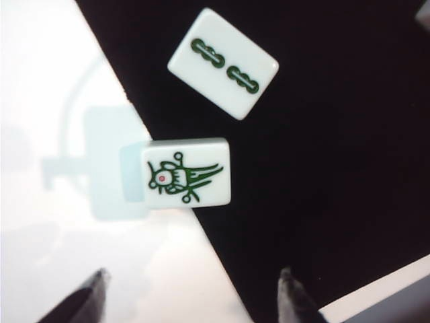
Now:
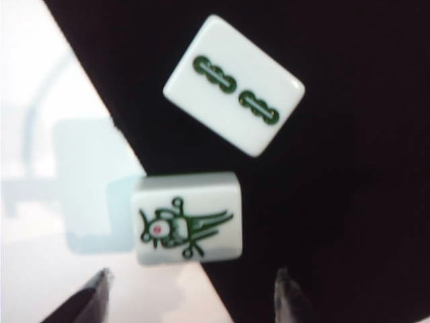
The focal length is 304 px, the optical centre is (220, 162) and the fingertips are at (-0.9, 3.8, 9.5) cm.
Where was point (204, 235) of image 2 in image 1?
[200, 183]
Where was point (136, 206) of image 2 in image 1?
[144, 159]
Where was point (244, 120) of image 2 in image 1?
[231, 89]
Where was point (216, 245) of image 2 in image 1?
[209, 192]
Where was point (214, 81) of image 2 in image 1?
[207, 58]
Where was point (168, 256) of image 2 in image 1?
[170, 200]
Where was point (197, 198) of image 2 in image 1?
[194, 152]
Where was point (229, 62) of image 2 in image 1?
[219, 44]
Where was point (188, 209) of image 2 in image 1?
[186, 162]
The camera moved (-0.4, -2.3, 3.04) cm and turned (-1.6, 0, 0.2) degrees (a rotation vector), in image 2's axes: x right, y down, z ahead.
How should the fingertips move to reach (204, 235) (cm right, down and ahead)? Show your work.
Match in image 1: (200, 183)
Lens distortion: small
With the camera's turn undone = (200, 183) rotated by (1.6, 0, -0.2) degrees = (200, 175)
Shift in y = 175 - 235 = -60 px
Pixels from centre = 175 - 162 = 13 px
Depth = (focal length * move down - pixels from centre * move ahead) / shift = (304 * (-2.3) - 13 * 3.04) / (-60) = (-699.2 - 39.52) / (-60) = -738.72 / (-60) = 12.3 cm
Right of the camera = (x - centre x) * depth / focal length = (204 - 220) * 12.3 / 304 = -0.6 cm
Down from the camera = (y - centre y) * depth / focal length = (235 - 162) * 12.3 / 304 = 3.0 cm
From the fingertips = (right, down, depth) - fingertips = (-0.6, 3.0, 12.3) - (-0.9, 3.8, 9.5) = (0.3, -0.8, 2.8) cm
Between the fingers? no
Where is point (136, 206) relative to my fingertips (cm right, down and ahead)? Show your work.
Match in image 1: (144, 159)
Lens distortion: small
With the camera's turn undone = (144, 159) rotated by (1.6, 0, -0.2) degrees = (144, 151)
Shift in y = 151 - 206 = -55 px
Pixels from centre = 151 - 162 = -11 px
Depth = (focal length * move down - pixels from centre * move ahead) / shift = (304 * (-2.3) - (-11) * 3.04) / (-55) = (-699.2 - (-33.44)) / (-55) = -665.76 / (-55) = 12.1 cm
Right of the camera = (x - centre x) * depth / focal length = (136 - 220) * 12.1 / 304 = -3.3 cm
Down from the camera = (y - centre y) * depth / focal length = (206 - 162) * 12.1 / 304 = 1.8 cm
From the fingertips = (right, down, depth) - fingertips = (-3.3, 1.8, 12.1) - (-0.9, 3.8, 9.5) = (-2.4, -2.0, 2.6) cm
Between the fingers? no
